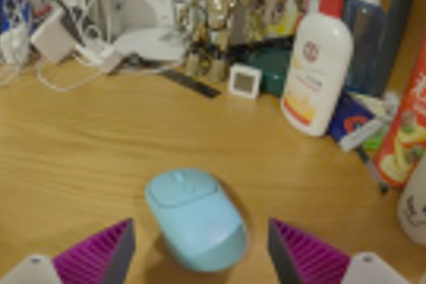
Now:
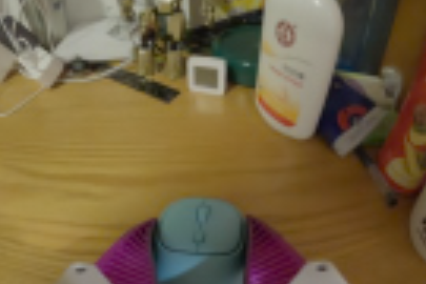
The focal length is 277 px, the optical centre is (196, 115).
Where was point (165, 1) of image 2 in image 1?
[216, 19]
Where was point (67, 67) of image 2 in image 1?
[124, 60]
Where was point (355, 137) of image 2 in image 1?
[356, 138]
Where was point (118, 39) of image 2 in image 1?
[169, 45]
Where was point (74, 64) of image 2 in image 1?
[130, 59]
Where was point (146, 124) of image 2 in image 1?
[193, 112]
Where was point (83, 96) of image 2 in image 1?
[138, 85]
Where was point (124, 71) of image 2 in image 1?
[174, 70]
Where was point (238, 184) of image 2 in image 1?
[264, 161]
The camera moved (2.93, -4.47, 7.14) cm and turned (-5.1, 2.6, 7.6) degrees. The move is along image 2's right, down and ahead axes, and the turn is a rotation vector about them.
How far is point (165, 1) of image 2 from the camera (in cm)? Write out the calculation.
Same point in image 1: (216, 19)
Lens distortion: too large to triangulate
Depth by eye ≈ 33.3 cm
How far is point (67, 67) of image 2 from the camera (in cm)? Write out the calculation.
Same point in image 1: (124, 60)
Lens distortion: too large to triangulate
Depth by eye ≈ 36.1 cm
